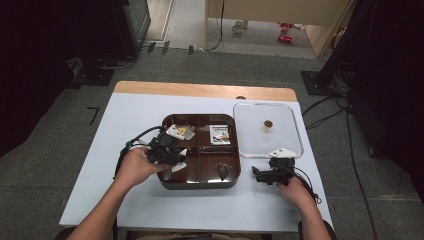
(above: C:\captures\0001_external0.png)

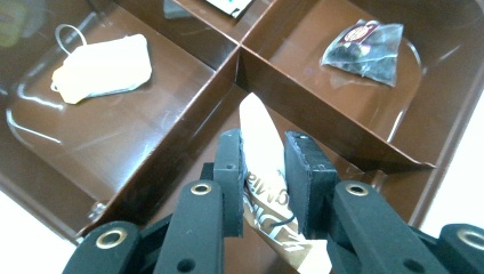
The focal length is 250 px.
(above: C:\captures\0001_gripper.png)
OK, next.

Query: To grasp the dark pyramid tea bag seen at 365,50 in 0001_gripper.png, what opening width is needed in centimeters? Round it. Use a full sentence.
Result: The width of the dark pyramid tea bag seen at 365,50 in 0001_gripper.png is 5 cm.
